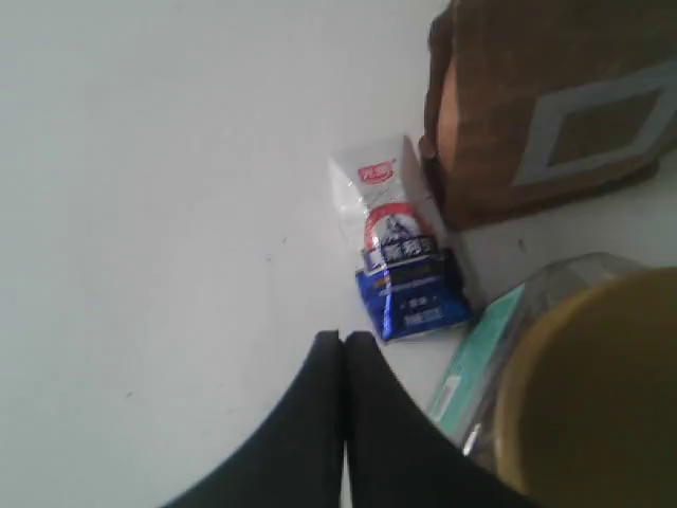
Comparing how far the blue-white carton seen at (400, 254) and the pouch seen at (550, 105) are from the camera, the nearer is the pouch.
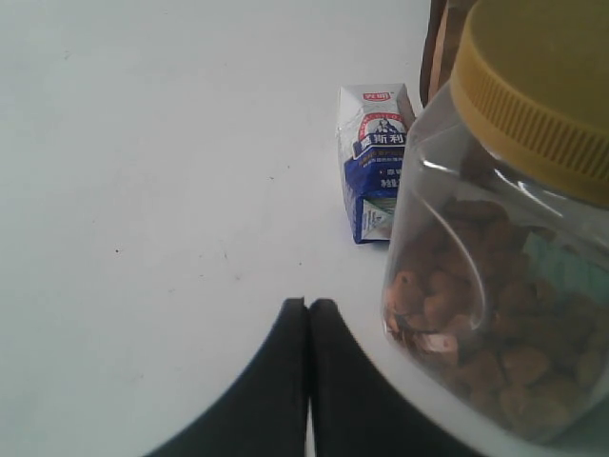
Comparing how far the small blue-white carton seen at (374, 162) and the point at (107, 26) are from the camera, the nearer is the small blue-white carton seen at (374, 162).
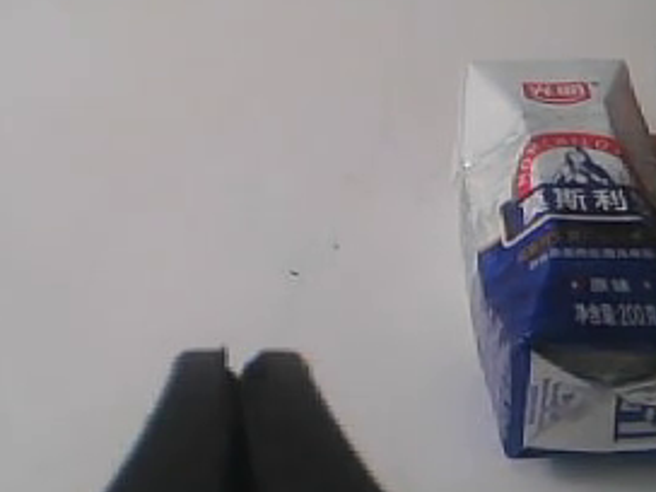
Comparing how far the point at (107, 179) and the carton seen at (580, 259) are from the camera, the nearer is the carton seen at (580, 259).
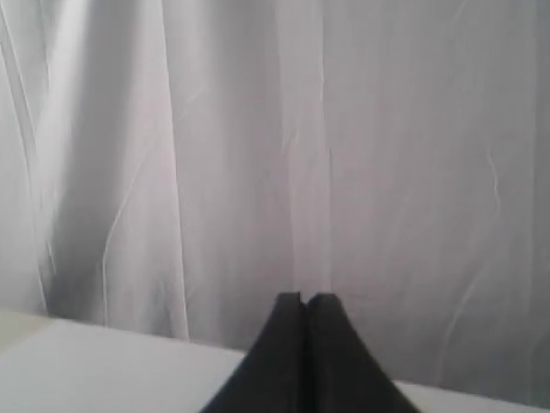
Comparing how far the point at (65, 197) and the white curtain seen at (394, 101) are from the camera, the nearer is the white curtain seen at (394, 101).
